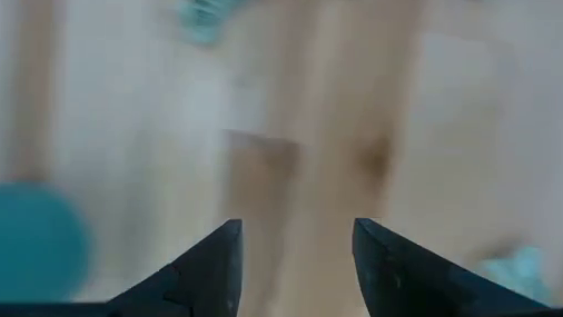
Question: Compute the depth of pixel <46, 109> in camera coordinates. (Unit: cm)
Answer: 18 cm.

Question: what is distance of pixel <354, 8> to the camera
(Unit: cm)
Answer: 17 cm.

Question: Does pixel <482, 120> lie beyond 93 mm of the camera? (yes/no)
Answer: Yes.

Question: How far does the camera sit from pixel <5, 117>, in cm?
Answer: 19 cm.

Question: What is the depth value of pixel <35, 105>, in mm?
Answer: 183 mm.

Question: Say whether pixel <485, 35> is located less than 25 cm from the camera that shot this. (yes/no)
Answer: Yes.

